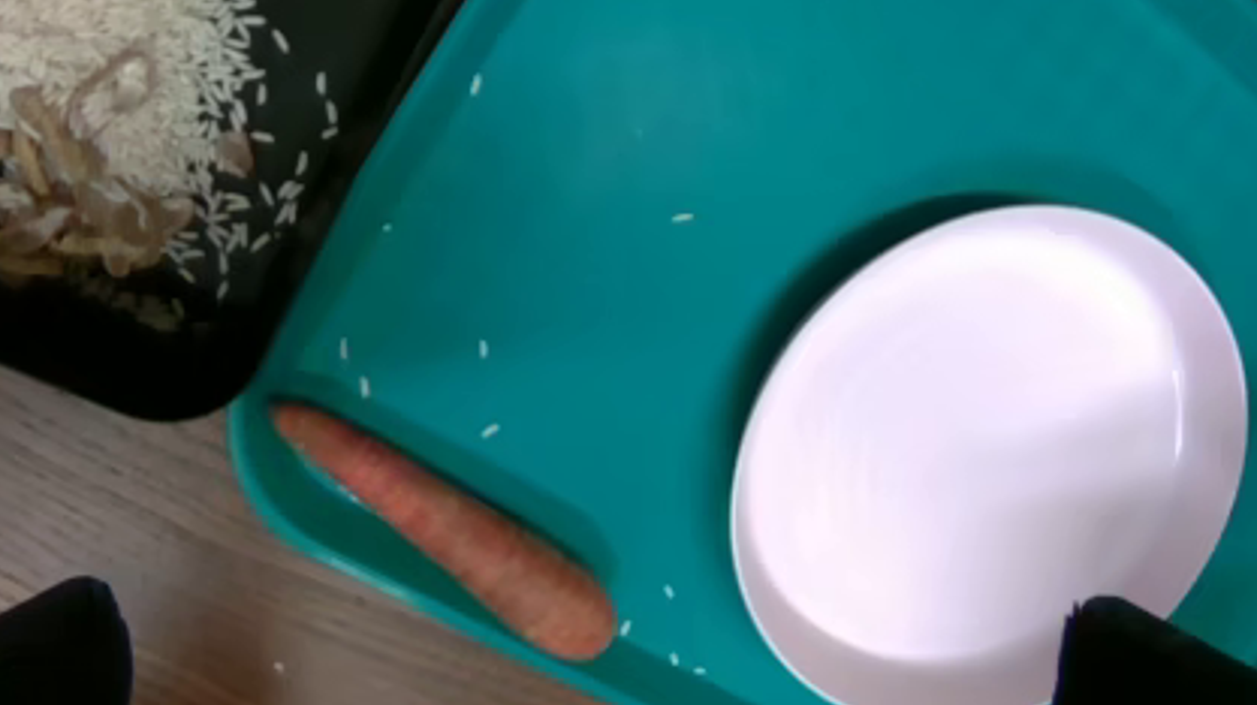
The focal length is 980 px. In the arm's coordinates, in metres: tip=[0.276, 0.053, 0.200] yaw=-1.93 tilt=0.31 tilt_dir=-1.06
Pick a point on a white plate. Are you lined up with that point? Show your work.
White plate: pixel (993, 468)
Spot straight below the gripper: (456, 253)
Offset right in the image: about 0.184 m
Offset up in the image: about -0.080 m
Image right, in the arm's axes = (cos(yaw), sin(yaw)) = (cos(-1.93), sin(-1.93)) = (-0.352, -0.936)
Image up, in the arm's axes = (-sin(yaw), cos(yaw)) = (0.936, -0.352)
Move = offset right * image right + offset up * image up = 0.184 * (-0.352, -0.936) + (-0.080) * (0.936, -0.352) = (-0.140, -0.144) m
Goal = tip + move = (0.276, 0.053) + (-0.140, -0.144) = (0.136, -0.091) m
Length of the move = sqrt((-0.140)^2 + (-0.144)^2) = 0.201 m
Lined up (within 0.02 m)? 0.201 >= 0.02, so no
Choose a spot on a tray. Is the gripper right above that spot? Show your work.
Tray: pixel (824, 40)
Spot straight below the gripper: (456, 253)
Offset right in the image: about 0.111 m
Offset up in the image: about 0.063 m
Image right, in the arm's axes = (cos(yaw), sin(yaw)) = (cos(-1.93), sin(-1.93)) = (-0.352, -0.936)
Image up, in the arm's axes = (-sin(yaw), cos(yaw)) = (0.936, -0.352)
Move = offset right * image right + offset up * image up = 0.111 * (-0.352, -0.936) + 0.063 * (0.936, -0.352) = (0.020, -0.126) m
Goal = tip + move = (0.276, 0.053) + (0.020, -0.126) = (0.296, -0.073) m
Length of the move = sqrt(0.020^2 + (-0.126)^2) = 0.128 m
Lined up (within 0.02 m)? 0.128 >= 0.02, so no
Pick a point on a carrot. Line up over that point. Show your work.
Carrot: pixel (529, 585)
Spot straight below the gripper: (456, 253)
Offset right in the image: about 0.019 m
Offset up in the image: about -0.098 m
Image right, in the arm's axes = (cos(yaw), sin(yaw)) = (cos(-1.93), sin(-1.93)) = (-0.352, -0.936)
Image up, in the arm's axes = (-sin(yaw), cos(yaw)) = (0.936, -0.352)
Move = offset right * image right + offset up * image up = 0.019 * (-0.352, -0.936) + (-0.098) * (0.936, -0.352) = (-0.098, 0.017) m
Goal = tip + move = (0.276, 0.053) + (-0.098, 0.017) = (0.178, 0.070) m
Length of the move = sqrt((-0.098)^2 + 0.017^2) = 0.099 m
Lined up before moving (within 0.02 m)? 0.099 >= 0.02, so no
